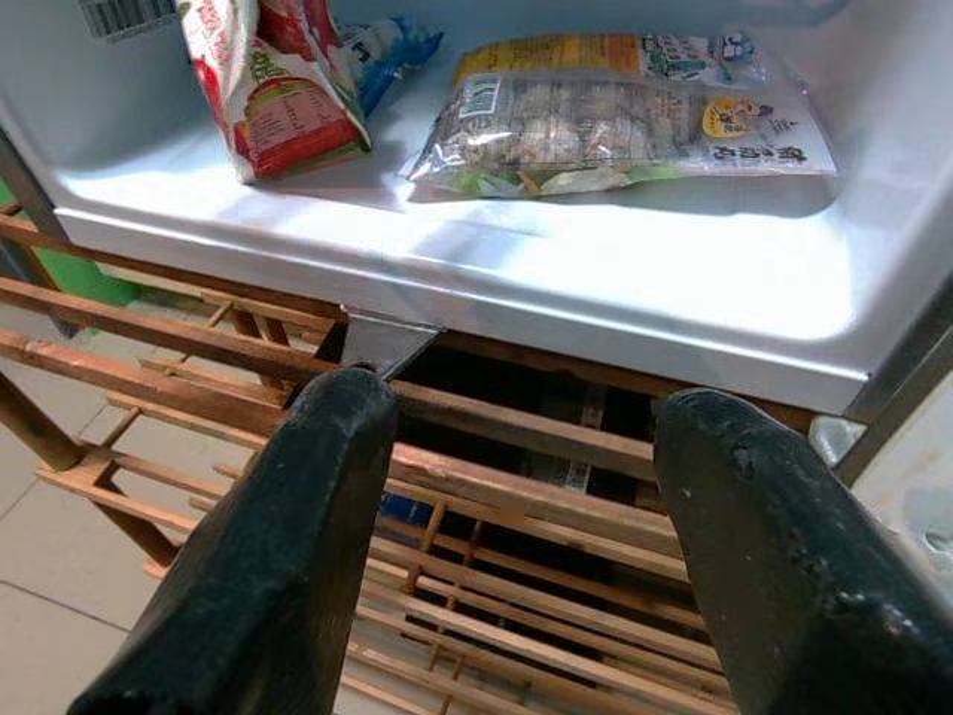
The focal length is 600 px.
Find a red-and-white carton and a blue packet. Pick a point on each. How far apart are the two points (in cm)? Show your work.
Red-and-white carton: at (276, 82), depth: about 25.4 cm
Blue packet: at (390, 42), depth: about 33.5 cm
Difference across the image: about 7.0 cm
Depth difference = 33.5 - 25.4 = 8.1 cm
Straight-line distance = sqrt(difference across the image^2 + depth difference^2) = sqrt(7.0^2 + 8.1^2) = 10.7 cm
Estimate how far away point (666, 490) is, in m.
0.102
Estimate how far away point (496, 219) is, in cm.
26.1
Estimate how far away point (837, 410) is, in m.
0.219
